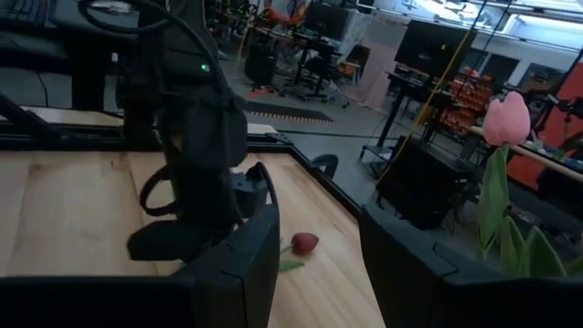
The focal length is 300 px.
- Which is nearer to us in this shot, the spot at <412, 282> or the spot at <335, 133>?
= spot at <412, 282>
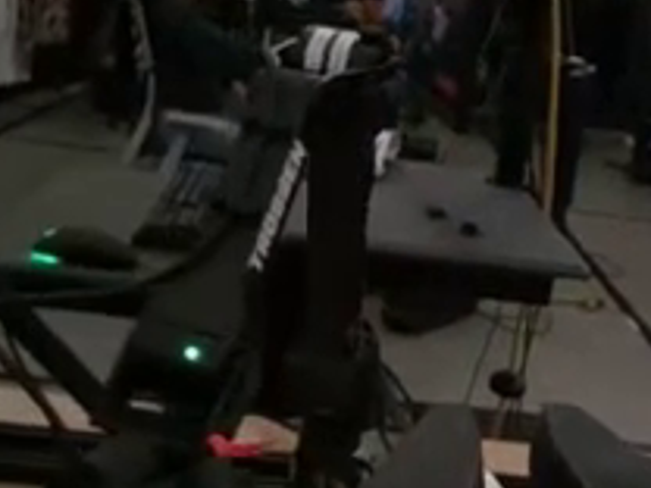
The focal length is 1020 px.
- Which is nearer to us in this shot, the spot at <527, 467> or the spot at <464, 86>?
= spot at <527, 467>
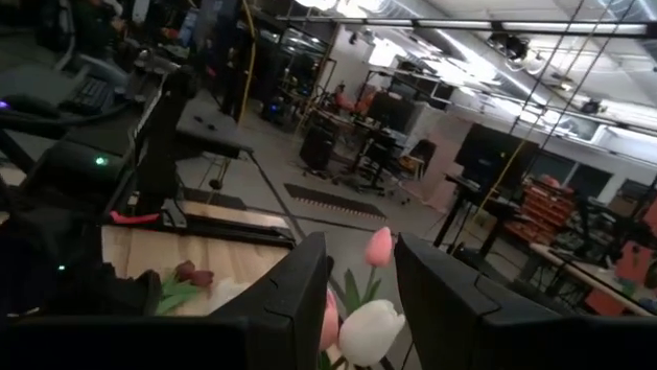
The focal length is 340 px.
- Which is nearer to us in this shot, the spot at <474, 117> or the spot at <448, 275>?
= spot at <448, 275>
